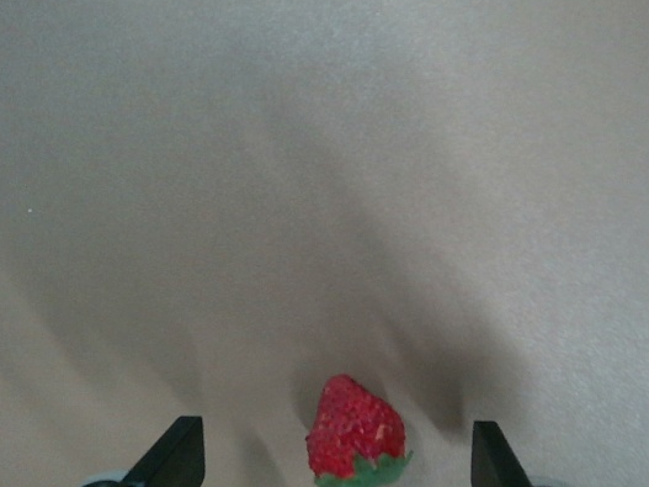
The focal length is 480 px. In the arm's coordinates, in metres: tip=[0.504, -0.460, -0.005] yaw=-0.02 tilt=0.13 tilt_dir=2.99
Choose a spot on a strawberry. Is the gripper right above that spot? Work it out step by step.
Strawberry: at (355, 440)
Going straight down, the gripper lands at: (338, 448)
Gap right in the image ≈ 0.010 m
Gap up in the image ≈ 0.012 m
Image right, in the arm's axes = (cos(yaw), sin(yaw)) = (cos(-0.02), sin(-0.02)) = (1.000, -0.020)
Image up, in the arm's axes = (-sin(yaw), cos(yaw)) = (0.020, 1.000)
Move = gap right · image right + gap up · image up = 0.010 · (1.000, -0.020) + 0.012 · (0.020, 1.000) = (0.010, 0.012) m
Goal = tip + move = (0.504, -0.460) + (0.010, 0.012) = (0.514, -0.448) m
Length of the move = √(0.010² + 0.012²) = 0.016 m
Lined up (within 0.02 m)? 0.016 < 0.02, so yes
